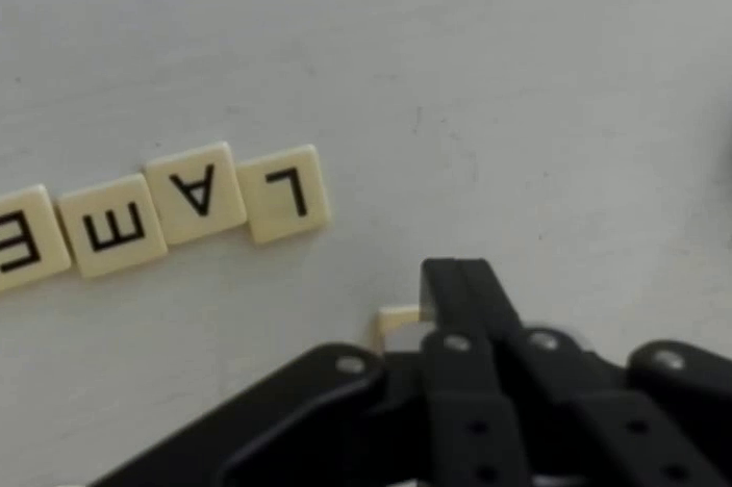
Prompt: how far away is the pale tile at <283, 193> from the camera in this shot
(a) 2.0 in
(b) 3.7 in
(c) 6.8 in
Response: c

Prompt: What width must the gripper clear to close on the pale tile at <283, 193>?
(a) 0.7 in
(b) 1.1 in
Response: a

